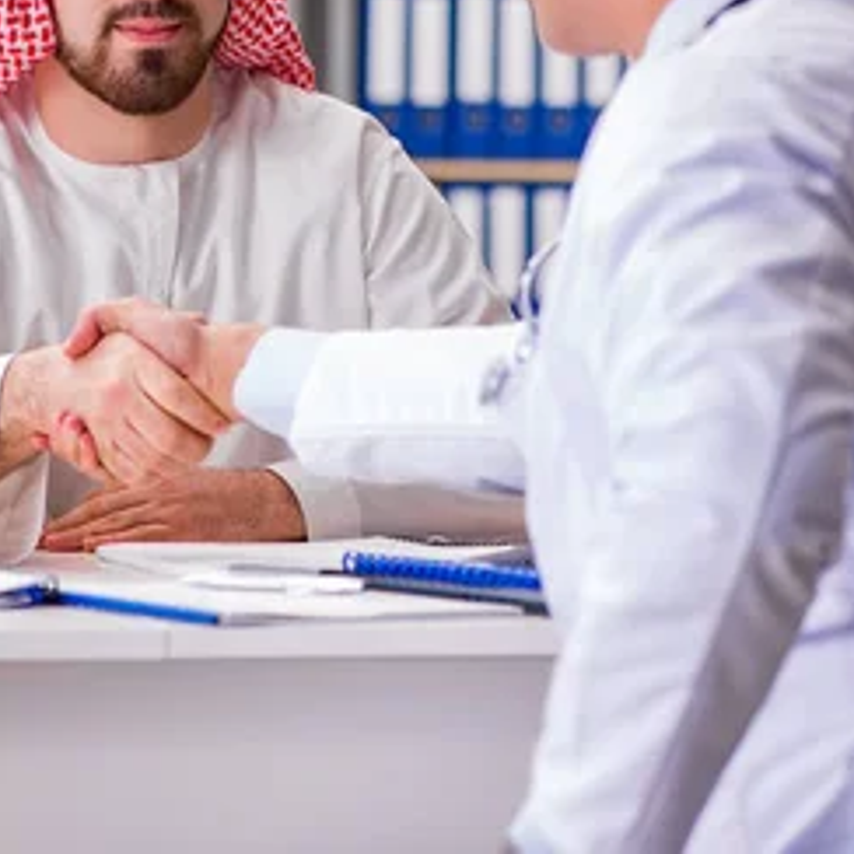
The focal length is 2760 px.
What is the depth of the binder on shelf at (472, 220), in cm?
602.0
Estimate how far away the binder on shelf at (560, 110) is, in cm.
605.1
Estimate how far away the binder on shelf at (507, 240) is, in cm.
603.1
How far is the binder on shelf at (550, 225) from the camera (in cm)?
603.9
